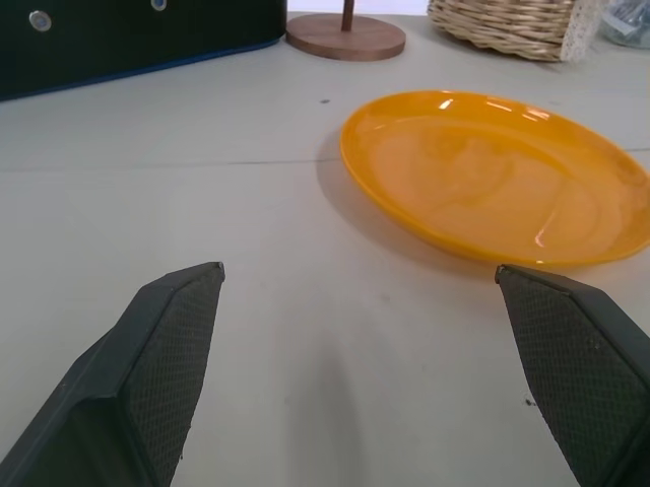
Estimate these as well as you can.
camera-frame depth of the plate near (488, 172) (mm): 269
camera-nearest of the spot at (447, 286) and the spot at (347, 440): spot at (347, 440)
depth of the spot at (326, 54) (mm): 422
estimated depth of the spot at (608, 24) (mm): 533
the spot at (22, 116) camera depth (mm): 297
